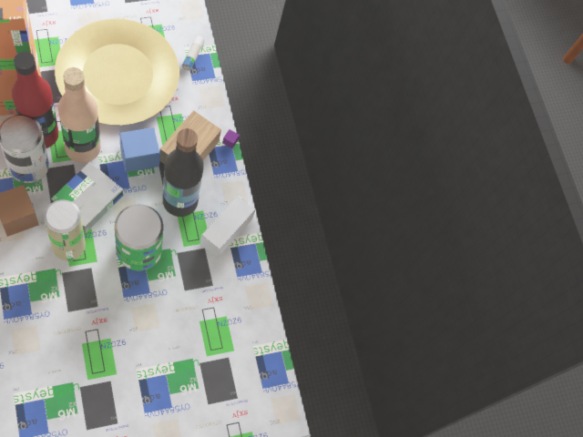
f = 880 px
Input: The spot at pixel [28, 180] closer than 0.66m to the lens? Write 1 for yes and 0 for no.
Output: 0
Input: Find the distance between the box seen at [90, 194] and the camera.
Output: In this image, the depth of the box seen at [90, 194] is roughly 1.41m.
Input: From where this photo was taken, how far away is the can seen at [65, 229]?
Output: The can seen at [65, 229] is at a depth of 1.27m.
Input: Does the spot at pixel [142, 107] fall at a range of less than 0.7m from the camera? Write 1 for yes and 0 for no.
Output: 0
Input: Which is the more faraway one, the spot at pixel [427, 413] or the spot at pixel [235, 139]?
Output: Checking the spot at pixel [427, 413] against the spot at pixel [235, 139], the farther from the camera turns out to be the spot at pixel [427, 413].
